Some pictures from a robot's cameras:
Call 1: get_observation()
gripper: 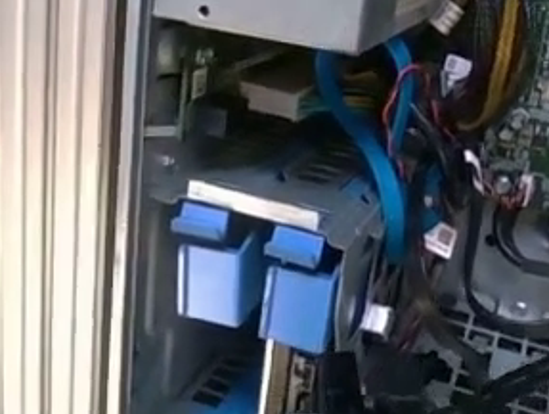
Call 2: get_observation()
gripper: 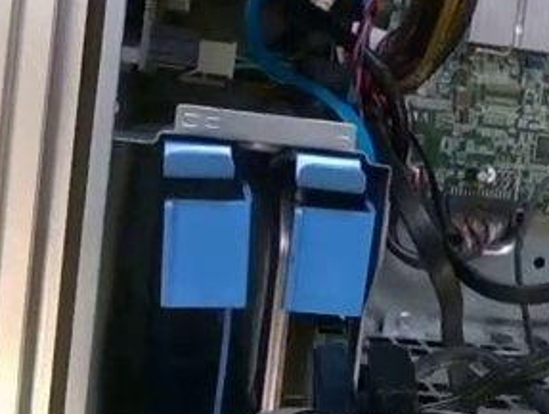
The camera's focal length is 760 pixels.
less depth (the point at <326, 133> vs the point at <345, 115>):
The point at <326, 133>
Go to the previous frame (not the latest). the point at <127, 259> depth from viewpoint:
24.5 centimeters
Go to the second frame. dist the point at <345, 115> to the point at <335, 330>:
6.8 centimeters
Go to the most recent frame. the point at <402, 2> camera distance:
31.1 centimeters
